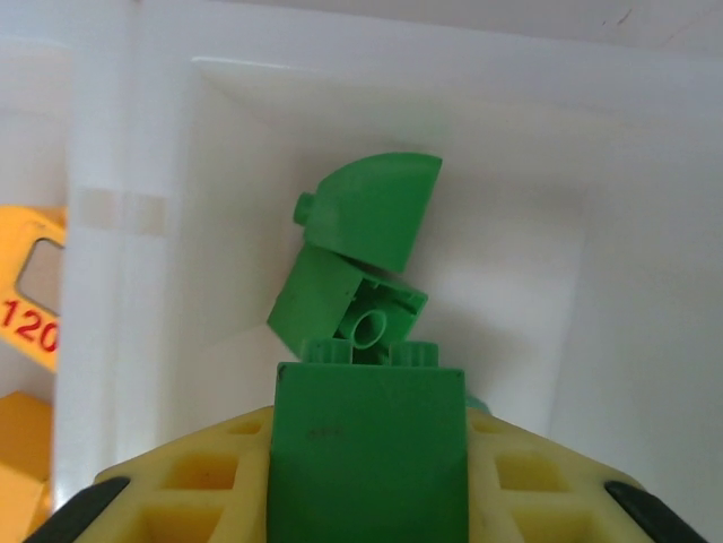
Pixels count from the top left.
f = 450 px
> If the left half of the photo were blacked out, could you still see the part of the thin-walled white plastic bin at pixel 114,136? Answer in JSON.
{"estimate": "no"}
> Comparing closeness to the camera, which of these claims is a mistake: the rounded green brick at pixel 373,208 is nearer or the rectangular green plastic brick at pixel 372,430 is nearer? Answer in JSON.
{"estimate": "the rounded green brick is nearer"}
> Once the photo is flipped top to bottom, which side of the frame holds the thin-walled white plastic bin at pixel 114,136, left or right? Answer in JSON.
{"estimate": "left"}
